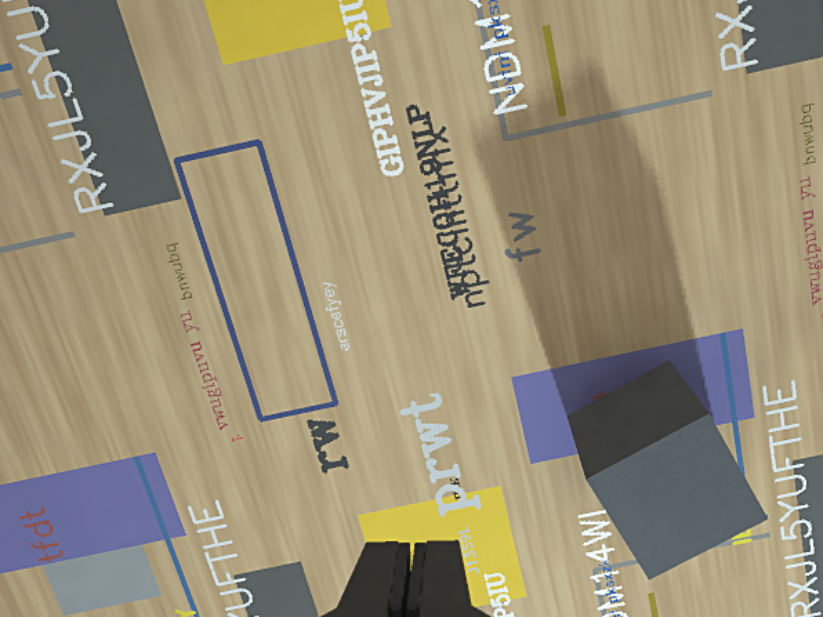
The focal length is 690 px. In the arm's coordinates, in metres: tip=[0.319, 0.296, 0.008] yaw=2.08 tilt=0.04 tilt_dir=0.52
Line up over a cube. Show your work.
Cube: pixel (663, 469)
Where the gripper would land: (437, 374)
Gap right in the picture ≈ 0.057 m
Gap up in the picture ≈ -0.011 m
Picture right, in the arm's axes = (cos(yaw), sin(yaw)) = (cos(2.08), sin(2.08)) = (-0.487, 0.873)
Picture up, in the arm's axes = (-sin(yaw), cos(yaw)) = (-0.873, -0.487)
Move = gap right · picture right + gap up · picture up = 0.057 · (-0.487, 0.873) + (-0.011) · (-0.873, -0.487) = (-0.018, 0.055) m
Goal = tip + move = (0.319, 0.296) + (-0.018, 0.055) = (0.301, 0.351) m
Distance to move = √((-0.018)² + 0.055²) = 0.058 m
Lined up already (within 0.02 m)? 0.058 ≥ 0.02, so no
